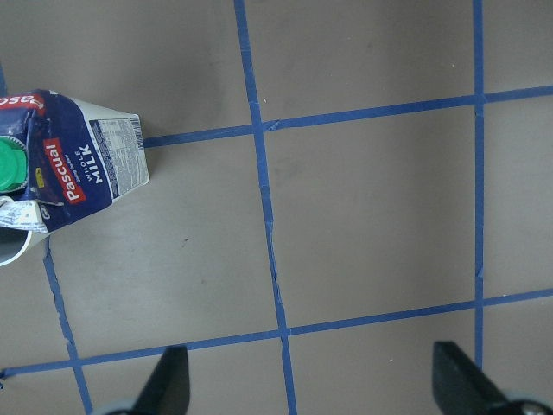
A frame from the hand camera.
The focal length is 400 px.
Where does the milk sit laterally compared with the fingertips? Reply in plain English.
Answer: It comes to 157 mm left.
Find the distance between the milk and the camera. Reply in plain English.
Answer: I'd say 281 mm.
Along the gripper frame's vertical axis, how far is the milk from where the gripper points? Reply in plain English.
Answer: Roughly 81 mm up.
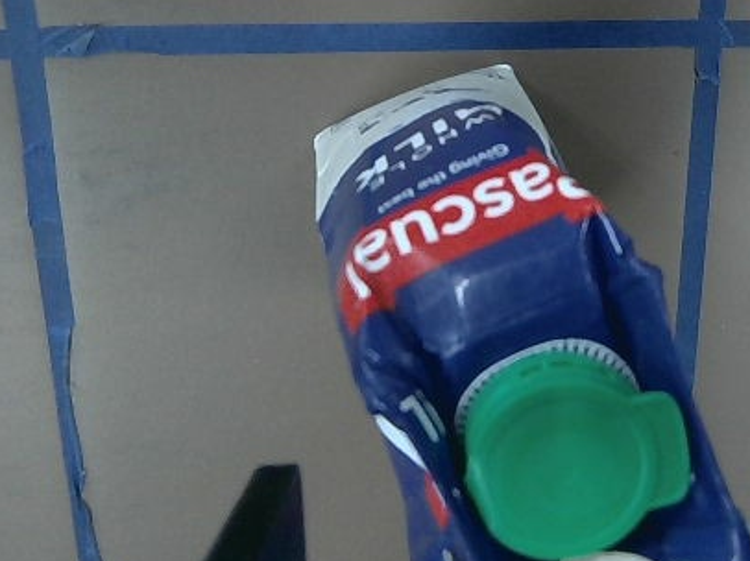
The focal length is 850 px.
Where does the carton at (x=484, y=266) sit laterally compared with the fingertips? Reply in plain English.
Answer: It comes to 13 mm left.
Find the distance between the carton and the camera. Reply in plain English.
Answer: I'd say 141 mm.
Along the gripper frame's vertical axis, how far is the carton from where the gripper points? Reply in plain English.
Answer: Roughly 45 mm up.
